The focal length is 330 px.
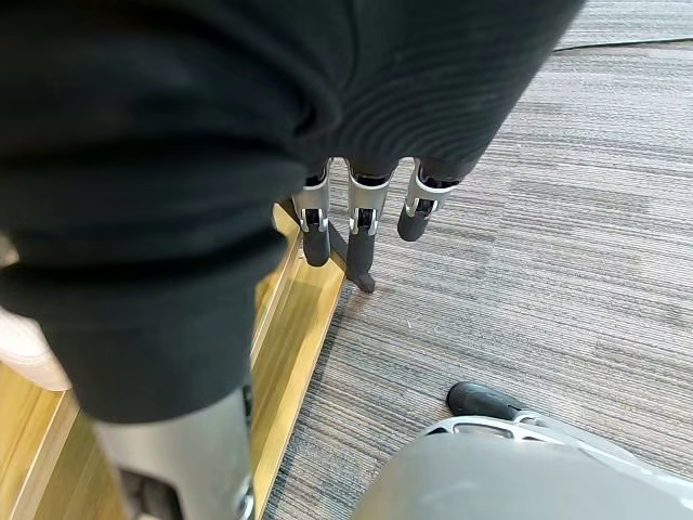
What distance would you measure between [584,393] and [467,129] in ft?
1.748

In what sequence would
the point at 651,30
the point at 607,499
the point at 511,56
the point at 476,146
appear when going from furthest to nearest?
1. the point at 651,30
2. the point at 607,499
3. the point at 476,146
4. the point at 511,56

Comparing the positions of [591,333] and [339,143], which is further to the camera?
[591,333]

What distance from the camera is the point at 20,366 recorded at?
0.597 ft

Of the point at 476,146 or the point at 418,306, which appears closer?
the point at 476,146

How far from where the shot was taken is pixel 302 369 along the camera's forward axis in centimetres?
50.3

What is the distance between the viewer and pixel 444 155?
79 millimetres

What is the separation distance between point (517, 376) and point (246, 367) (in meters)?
0.524

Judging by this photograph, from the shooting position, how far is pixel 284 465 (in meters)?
0.563

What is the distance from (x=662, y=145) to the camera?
0.498 metres

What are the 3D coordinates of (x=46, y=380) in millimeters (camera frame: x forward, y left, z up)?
(175, 159, -59)

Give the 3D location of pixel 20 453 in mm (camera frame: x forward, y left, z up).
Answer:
(201, 202, -115)

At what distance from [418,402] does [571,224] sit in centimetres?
37.0

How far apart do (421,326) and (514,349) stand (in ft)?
0.461

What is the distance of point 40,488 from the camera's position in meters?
0.197

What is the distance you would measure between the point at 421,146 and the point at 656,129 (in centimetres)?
68.5

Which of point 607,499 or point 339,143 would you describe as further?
point 607,499

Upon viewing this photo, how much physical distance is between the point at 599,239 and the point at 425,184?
20.64 inches

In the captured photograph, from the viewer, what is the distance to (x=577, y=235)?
1.657 feet

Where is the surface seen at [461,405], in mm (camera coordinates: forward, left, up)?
(492, -188, -201)

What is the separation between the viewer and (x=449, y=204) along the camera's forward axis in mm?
587

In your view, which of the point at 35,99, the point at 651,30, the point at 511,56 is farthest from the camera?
the point at 651,30

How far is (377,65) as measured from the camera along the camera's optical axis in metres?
0.049
